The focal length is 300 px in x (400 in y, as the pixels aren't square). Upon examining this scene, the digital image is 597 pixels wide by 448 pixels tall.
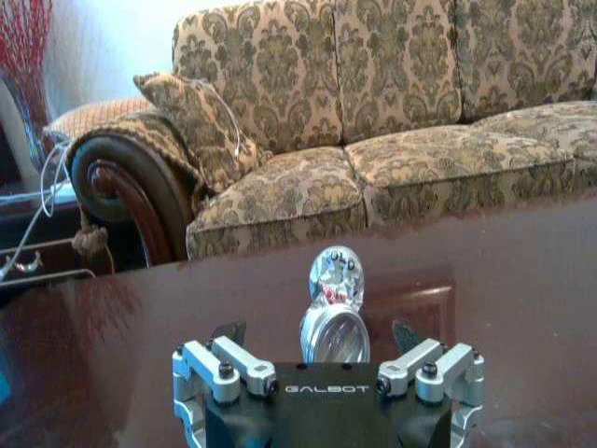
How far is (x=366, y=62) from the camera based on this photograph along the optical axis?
4.301 feet

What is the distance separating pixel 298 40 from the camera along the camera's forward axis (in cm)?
131.8

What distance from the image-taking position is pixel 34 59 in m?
1.492

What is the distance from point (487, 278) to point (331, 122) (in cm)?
109.2

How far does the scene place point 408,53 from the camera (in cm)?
129.8

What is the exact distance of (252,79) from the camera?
4.358ft

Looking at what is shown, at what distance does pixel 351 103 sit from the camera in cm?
132.4

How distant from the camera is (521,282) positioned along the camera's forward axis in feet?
0.969

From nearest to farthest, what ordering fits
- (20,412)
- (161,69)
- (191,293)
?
(20,412)
(191,293)
(161,69)

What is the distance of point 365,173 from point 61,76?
1.756 metres

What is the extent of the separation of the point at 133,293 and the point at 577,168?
1.051 metres

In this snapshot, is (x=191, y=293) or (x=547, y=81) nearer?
(x=191, y=293)

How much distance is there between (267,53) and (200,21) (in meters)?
0.315

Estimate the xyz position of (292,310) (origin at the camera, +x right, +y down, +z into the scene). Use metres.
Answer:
(-0.010, 0.067, 0.329)

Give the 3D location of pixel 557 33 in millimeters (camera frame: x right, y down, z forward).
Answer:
(1047, -597, 1231)

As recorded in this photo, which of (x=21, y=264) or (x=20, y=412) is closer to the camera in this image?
(x=20, y=412)

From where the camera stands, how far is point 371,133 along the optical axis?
51.91 inches

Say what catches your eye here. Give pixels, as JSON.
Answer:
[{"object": "small clear cup", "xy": [335, 308]}]
